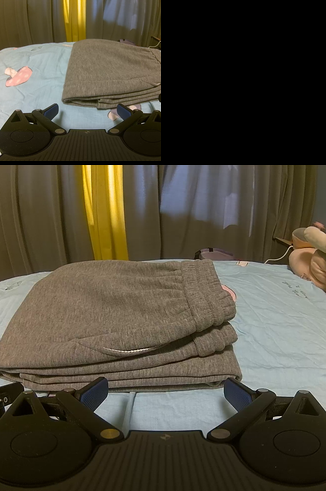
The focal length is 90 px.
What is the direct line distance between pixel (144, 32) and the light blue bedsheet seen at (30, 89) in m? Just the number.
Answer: 1.439
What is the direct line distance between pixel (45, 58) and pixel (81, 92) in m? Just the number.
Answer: 0.212
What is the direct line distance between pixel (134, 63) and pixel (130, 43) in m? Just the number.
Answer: 1.054
